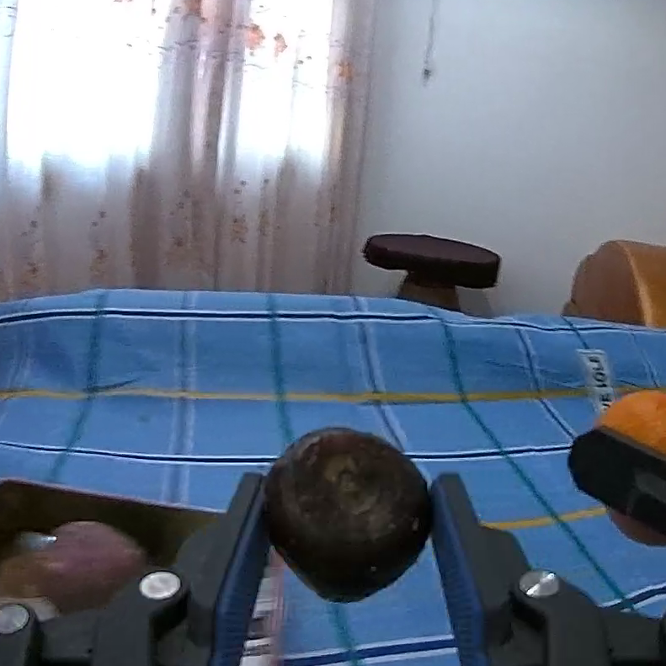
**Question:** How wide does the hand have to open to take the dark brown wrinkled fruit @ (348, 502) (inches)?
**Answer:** It's about 1.5 inches across.

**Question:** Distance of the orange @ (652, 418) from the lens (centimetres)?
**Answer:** It's about 12.1 centimetres away.

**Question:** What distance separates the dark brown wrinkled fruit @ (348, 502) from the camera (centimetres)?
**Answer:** Looks like 10.5 centimetres.

